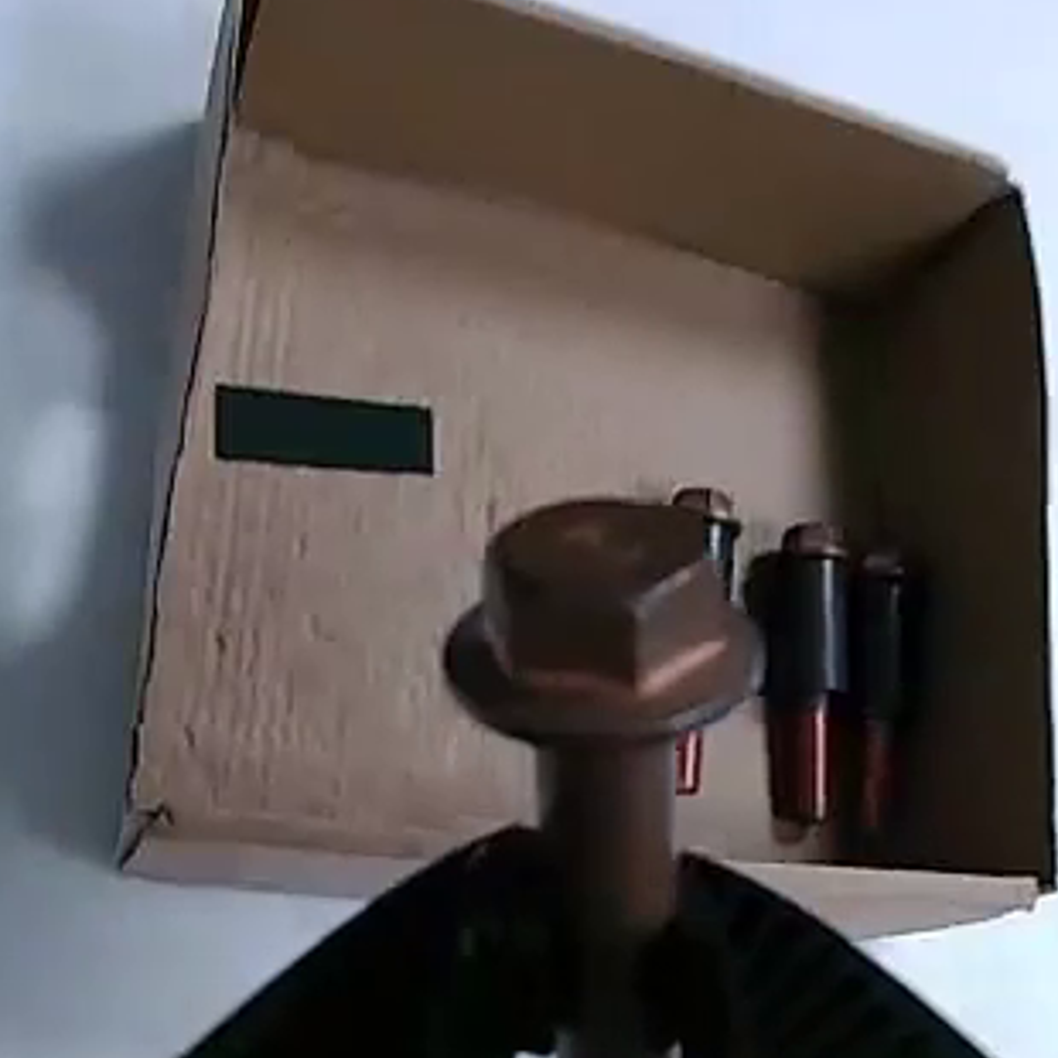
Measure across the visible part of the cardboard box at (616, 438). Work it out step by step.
Actual size ≈ 20.5 cm
Endpoints: (182, 395), (1041, 481)
Size in pixels = √((1041 − 182)² + (481 − 395)²) = 863 px
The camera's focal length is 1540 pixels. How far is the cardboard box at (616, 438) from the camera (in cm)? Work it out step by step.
Distance = focal length × actual size / size in pixels = 1540 × 20.5 / 863 = 36.6 cm
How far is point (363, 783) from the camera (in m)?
0.339
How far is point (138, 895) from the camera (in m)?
0.317
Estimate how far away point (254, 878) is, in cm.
30.5
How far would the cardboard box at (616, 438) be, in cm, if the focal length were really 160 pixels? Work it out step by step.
Distance = focal length × actual size / size in pixels = 160 × 20.5 / 863 = 3.8 cm
